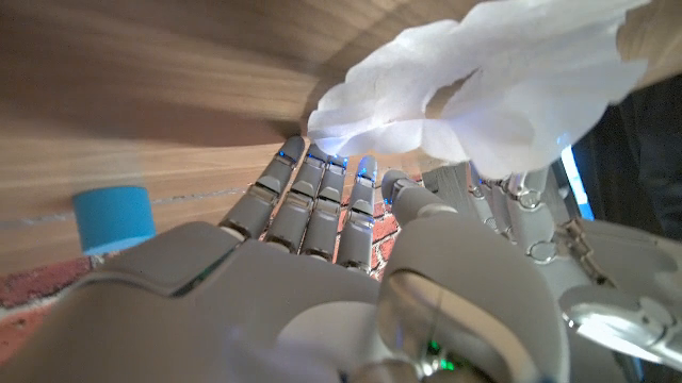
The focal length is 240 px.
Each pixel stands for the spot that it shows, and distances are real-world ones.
Operator: Estimate the distance that separates pixel (242,275) and pixel (318,152).
Robot: 0.086 m
Operator: Depth to pixel (247,248), please.
Robot: 0.068 m
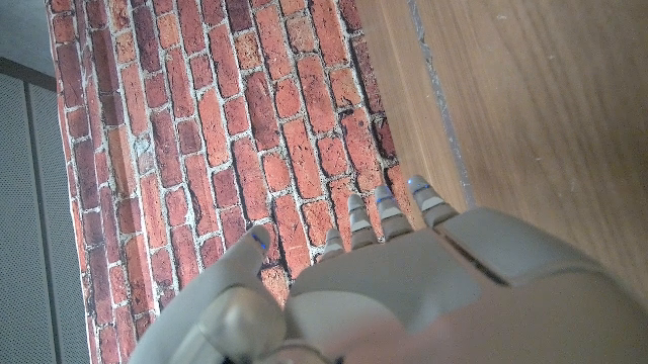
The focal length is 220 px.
Operator: Estimate the distance that separates pixel (83,212) and pixel (546,174).
Robot: 0.907 m
Operator: Depth to pixel (178,44), please.
Robot: 0.583 m
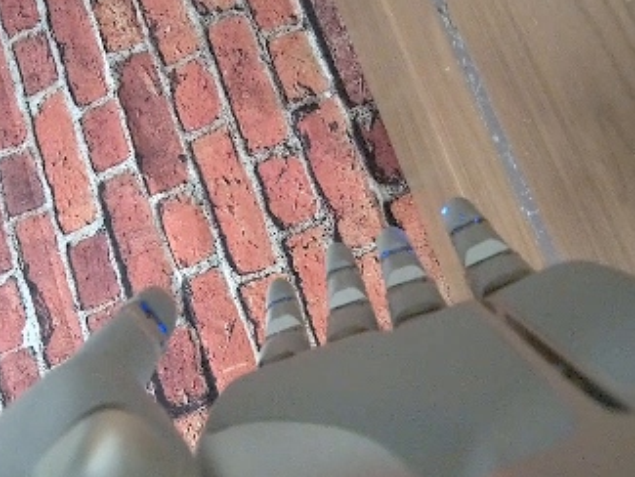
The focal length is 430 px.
Operator: Estimate the distance that separates pixel (6,63) and pixel (544,188).
Robot: 0.677 m
Operator: Depth to pixel (544,188), please.
Robot: 0.239 m
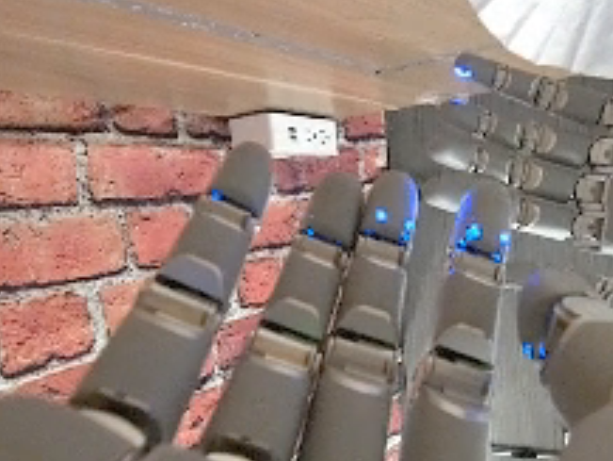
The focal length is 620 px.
Operator: Estimate the distance that separates pixel (605,250) and pixel (100,9).
Robot: 0.336 m
Operator: Depth to pixel (507,83), please.
Robot: 0.375 m
